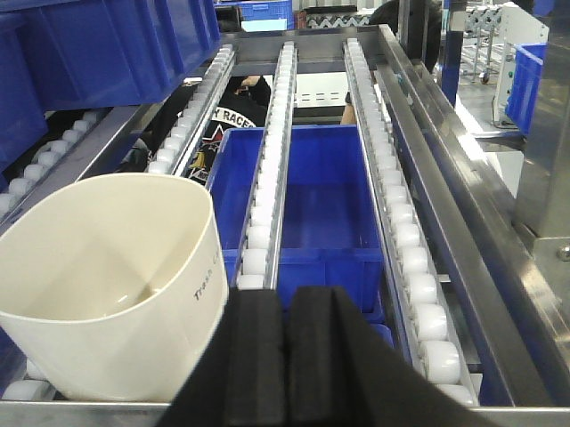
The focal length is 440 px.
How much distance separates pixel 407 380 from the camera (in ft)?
0.254

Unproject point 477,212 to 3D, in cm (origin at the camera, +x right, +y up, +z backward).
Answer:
(18.6, -1.3, -42.9)

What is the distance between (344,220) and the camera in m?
0.961

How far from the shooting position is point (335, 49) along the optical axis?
0.987 m

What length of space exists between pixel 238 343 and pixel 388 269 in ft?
1.126

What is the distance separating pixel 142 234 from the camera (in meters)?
0.390

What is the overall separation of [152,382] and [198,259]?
0.084 metres

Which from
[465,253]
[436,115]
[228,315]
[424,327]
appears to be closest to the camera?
[228,315]

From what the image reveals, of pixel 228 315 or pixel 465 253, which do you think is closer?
pixel 228 315

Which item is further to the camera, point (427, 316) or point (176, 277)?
point (427, 316)

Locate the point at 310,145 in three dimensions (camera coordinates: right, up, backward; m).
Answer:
(0.061, 0.126, -1.038)

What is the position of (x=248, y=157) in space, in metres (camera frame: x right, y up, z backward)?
(-0.089, 0.102, -1.088)

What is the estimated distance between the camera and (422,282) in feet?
1.212

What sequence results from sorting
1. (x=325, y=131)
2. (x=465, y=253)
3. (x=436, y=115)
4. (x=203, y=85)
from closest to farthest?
(x=465, y=253) < (x=436, y=115) < (x=203, y=85) < (x=325, y=131)

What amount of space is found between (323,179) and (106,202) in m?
0.741

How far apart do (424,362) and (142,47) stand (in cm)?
55.7

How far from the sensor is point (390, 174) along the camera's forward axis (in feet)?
1.625

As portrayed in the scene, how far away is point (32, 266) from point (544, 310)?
36.8 centimetres

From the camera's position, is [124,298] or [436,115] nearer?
[124,298]

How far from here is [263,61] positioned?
990 millimetres

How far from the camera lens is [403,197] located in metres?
0.458

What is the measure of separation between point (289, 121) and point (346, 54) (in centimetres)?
31.5

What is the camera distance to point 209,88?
80.7cm
